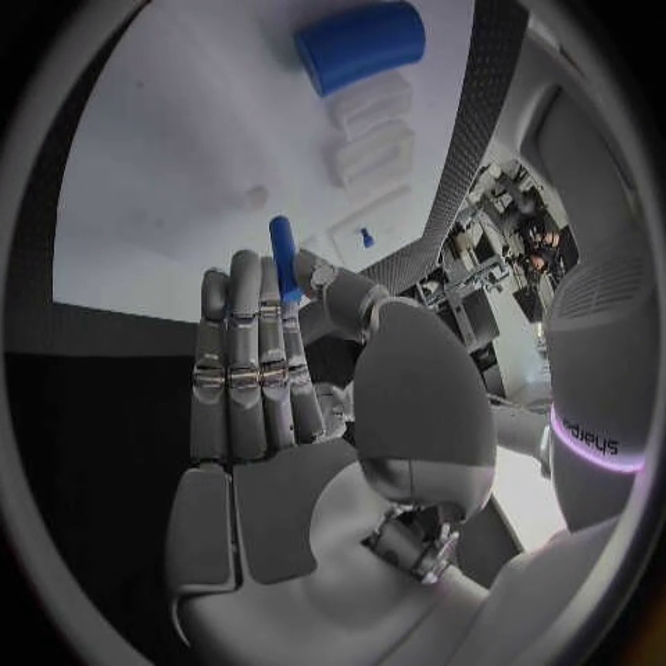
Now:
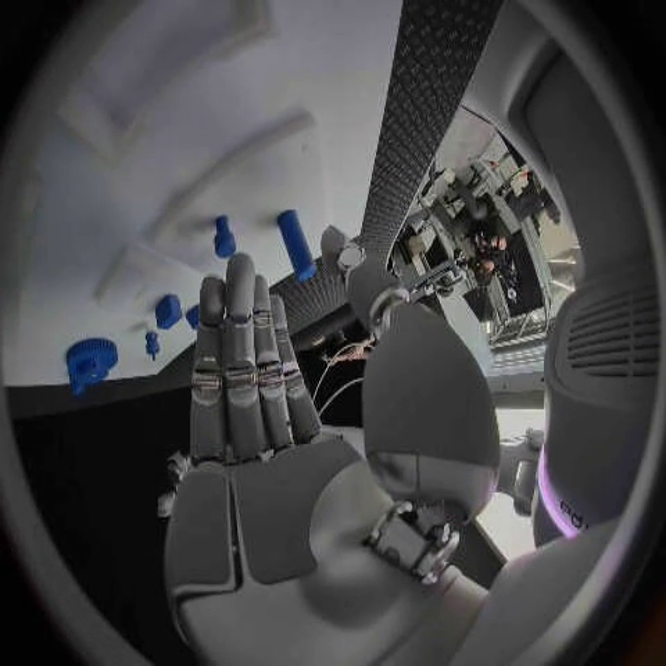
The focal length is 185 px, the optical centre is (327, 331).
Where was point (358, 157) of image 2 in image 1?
[426, 197]
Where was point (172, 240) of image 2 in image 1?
[337, 234]
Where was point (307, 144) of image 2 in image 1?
[406, 196]
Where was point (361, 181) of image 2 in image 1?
[426, 207]
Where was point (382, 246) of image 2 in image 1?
[435, 244]
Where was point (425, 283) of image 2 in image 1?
[473, 278]
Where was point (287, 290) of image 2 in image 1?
[370, 274]
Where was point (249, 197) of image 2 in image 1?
[377, 218]
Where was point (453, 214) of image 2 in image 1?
[501, 208]
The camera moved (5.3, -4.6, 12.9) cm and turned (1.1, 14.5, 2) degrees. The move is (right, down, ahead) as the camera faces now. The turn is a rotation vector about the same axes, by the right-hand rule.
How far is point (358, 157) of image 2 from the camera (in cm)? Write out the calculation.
In image 1: (426, 197)
Lens distortion: too large to triangulate
Depth by eye ≈ 11.7 cm
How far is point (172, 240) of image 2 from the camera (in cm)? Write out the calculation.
In image 1: (337, 234)
Lens distortion: too large to triangulate
Depth by eye ≈ 8.9 cm
